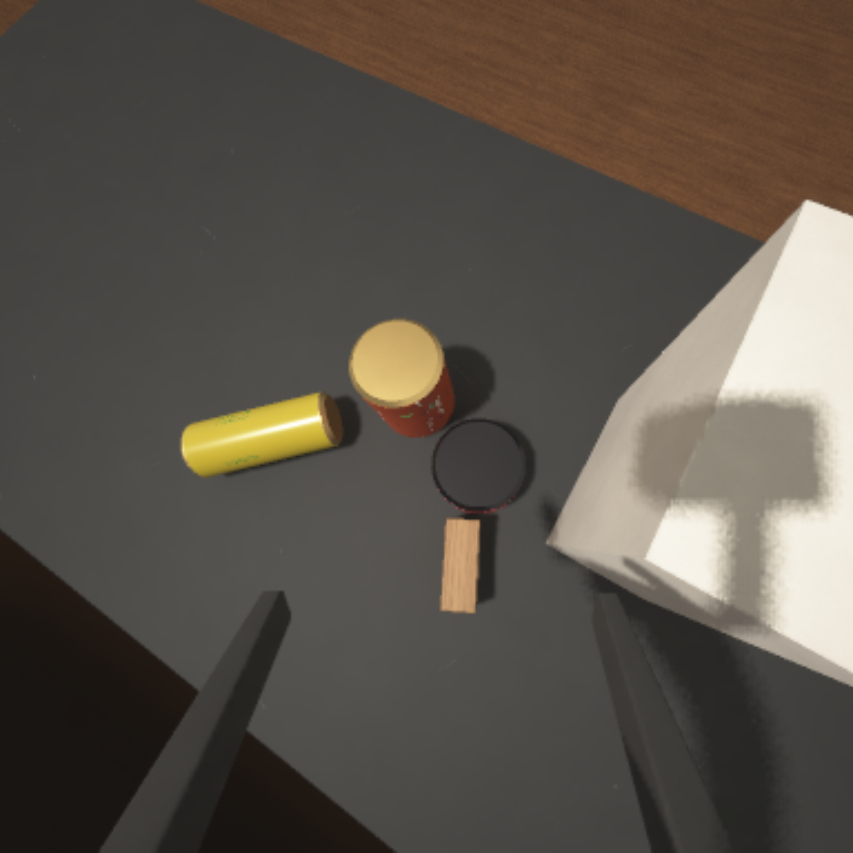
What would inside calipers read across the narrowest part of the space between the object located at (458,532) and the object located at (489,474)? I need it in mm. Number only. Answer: 7
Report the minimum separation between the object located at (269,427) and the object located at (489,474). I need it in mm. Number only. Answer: 92
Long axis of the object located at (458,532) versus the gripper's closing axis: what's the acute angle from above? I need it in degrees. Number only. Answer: 87
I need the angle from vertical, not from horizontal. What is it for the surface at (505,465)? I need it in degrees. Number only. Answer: 90
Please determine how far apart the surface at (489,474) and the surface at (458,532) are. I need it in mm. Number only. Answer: 57
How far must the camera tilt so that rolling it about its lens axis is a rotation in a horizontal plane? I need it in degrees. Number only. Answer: 17
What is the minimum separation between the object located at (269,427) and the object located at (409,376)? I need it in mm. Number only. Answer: 42
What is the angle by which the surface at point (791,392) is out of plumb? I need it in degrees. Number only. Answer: 90
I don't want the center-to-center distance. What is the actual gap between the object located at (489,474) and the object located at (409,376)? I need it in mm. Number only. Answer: 12
